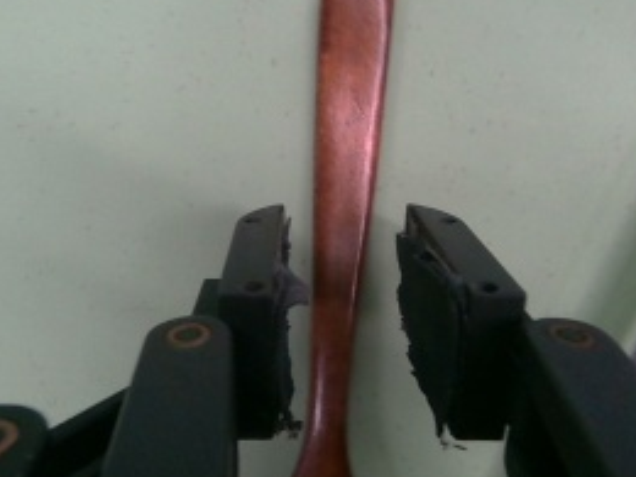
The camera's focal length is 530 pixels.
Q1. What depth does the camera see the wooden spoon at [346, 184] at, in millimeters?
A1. I'd estimate 120 millimeters.

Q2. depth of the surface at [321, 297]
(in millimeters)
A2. Its depth is about 122 millimeters.

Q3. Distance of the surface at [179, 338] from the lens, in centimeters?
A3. 7 centimeters.

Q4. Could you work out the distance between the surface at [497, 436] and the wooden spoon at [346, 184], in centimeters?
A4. Just about 6 centimeters.

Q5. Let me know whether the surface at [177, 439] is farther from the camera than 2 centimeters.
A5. Yes.

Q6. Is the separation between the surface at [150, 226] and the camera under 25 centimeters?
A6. Yes.

